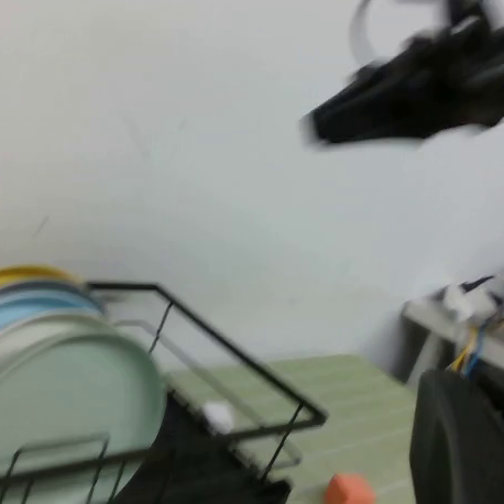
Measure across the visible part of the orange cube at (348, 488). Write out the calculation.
True size ≈ 4.8 cm
Edges: (327, 488), (371, 488)
Apparent size = 371 - 327 = 44 px
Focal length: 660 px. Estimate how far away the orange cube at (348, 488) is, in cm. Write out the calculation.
Depth = focal length × true size / apparent size = 660 × 4.8 / 44 = 72.0 cm
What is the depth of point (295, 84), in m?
0.836
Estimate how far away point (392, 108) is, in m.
0.439
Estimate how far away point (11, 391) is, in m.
0.520
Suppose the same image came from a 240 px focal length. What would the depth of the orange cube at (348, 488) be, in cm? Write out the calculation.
Depth = focal length × true size / apparent size = 240 × 4.8 / 44 = 26.2 cm
